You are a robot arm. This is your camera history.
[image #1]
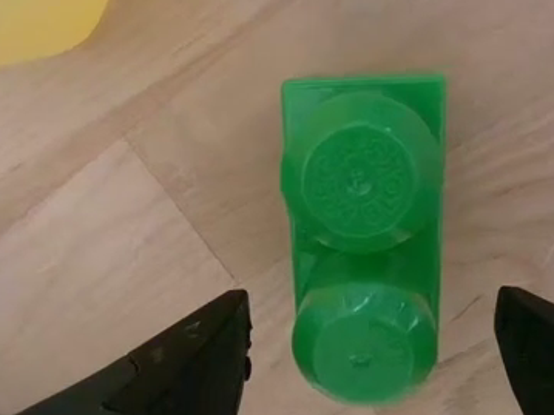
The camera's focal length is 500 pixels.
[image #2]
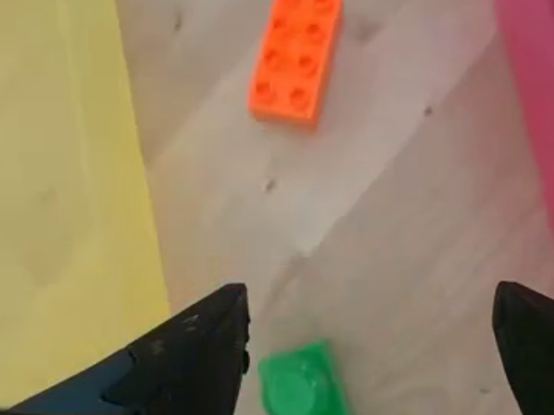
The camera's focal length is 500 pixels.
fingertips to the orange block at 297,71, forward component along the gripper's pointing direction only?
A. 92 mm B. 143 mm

B. 143 mm

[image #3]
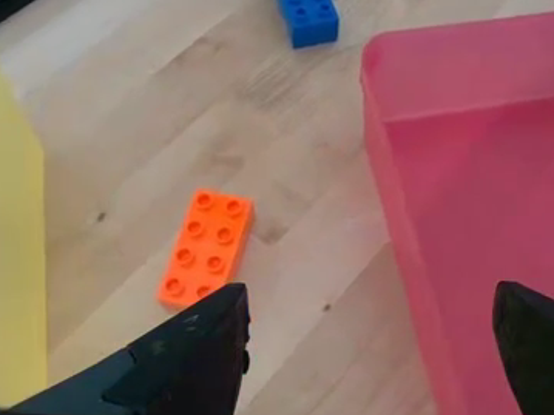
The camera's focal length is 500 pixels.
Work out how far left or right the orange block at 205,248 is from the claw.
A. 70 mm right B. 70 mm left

B. 70 mm left

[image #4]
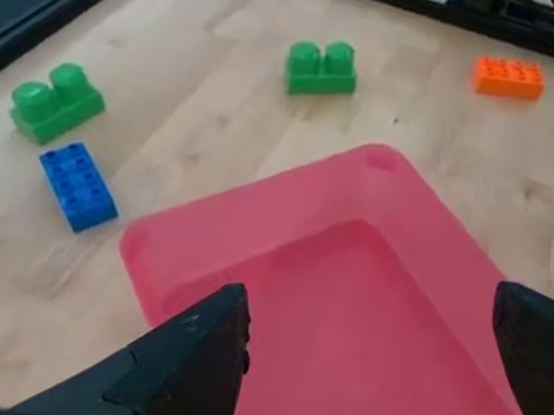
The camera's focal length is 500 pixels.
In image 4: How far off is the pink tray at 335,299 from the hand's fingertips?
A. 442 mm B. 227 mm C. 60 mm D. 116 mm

B. 227 mm

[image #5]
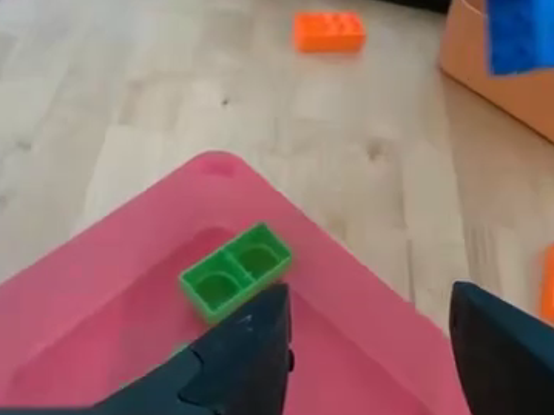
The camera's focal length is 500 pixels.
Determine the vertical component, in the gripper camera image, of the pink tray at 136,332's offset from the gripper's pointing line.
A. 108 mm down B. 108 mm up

A. 108 mm down

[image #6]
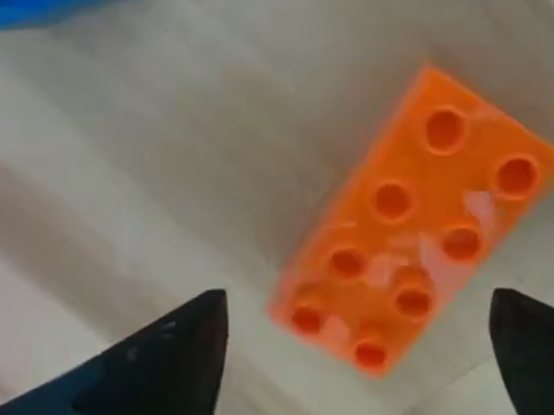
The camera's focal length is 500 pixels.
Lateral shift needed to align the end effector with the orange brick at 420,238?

10 mm right

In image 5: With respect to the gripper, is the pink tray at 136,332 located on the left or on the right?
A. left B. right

A. left

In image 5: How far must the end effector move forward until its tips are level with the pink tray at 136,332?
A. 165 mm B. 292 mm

A. 165 mm

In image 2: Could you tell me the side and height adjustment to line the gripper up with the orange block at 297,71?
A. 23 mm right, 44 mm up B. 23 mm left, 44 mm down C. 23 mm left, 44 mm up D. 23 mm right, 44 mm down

C. 23 mm left, 44 mm up

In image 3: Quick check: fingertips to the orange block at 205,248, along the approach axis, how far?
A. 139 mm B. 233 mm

A. 139 mm

